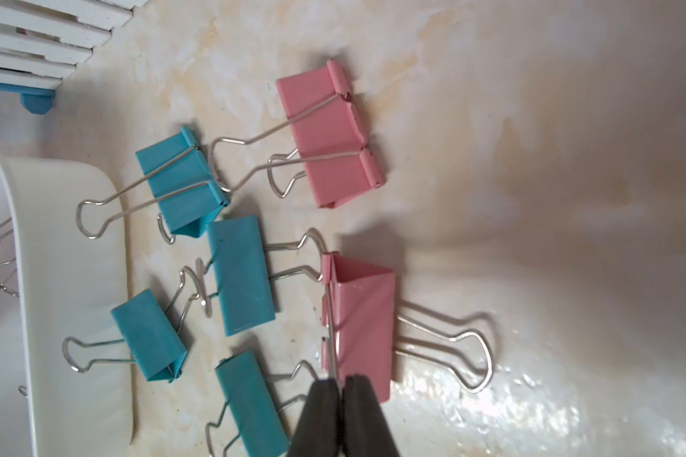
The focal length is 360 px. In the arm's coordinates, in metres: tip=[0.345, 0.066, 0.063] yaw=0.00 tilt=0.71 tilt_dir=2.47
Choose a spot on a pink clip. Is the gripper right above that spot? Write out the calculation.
Pink clip: at (364, 325)
Going straight down, the gripper lands at: (416, 336)
Offset right in the picture ≈ -0.013 m
Offset up in the picture ≈ 0.006 m
Picture right, in the arm's axes = (cos(yaw), sin(yaw)) = (cos(0.00), sin(0.00)) = (1.000, 0.000)
Picture up, in the arm's axes = (-sin(yaw), cos(yaw)) = (0.000, 1.000)
Move = offset right × picture right + offset up × picture up = -0.013 × (1.000, 0.000) + 0.006 × (0.000, 1.000) = (-0.013, 0.006) m
Target = tip + move = (0.345, 0.066) + (-0.013, 0.006) = (0.332, 0.072) m
Distance to move = √((-0.013)² + 0.006²) = 0.014 m
Lined up (within 0.02 m)? 0.014 < 0.02, so yes
